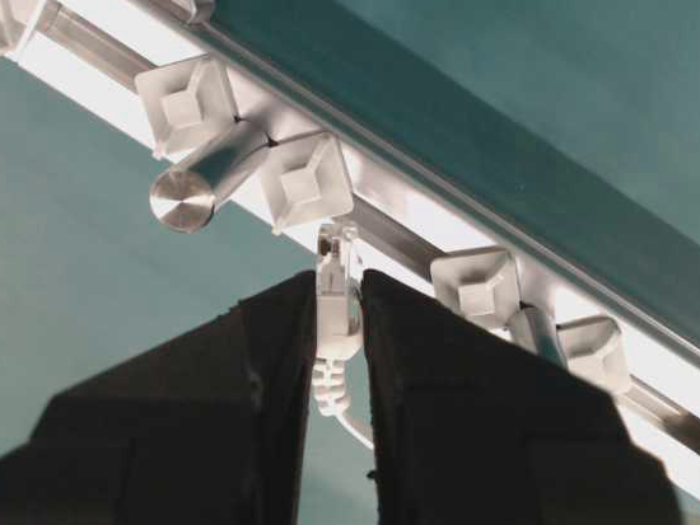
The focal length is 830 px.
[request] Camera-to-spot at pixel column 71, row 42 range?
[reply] 20.2 centimeters
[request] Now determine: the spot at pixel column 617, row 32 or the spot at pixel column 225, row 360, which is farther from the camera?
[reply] the spot at pixel column 617, row 32
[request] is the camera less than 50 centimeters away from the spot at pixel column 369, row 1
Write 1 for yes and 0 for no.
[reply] 1
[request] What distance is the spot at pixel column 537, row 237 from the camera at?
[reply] 23.3 centimeters
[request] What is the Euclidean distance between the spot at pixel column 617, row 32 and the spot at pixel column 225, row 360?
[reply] 16.5 centimeters
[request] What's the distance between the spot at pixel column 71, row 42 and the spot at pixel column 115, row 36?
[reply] 1.2 centimeters
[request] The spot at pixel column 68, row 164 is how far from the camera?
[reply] 23.9 centimeters
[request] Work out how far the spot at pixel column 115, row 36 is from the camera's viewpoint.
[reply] 19.9 centimeters
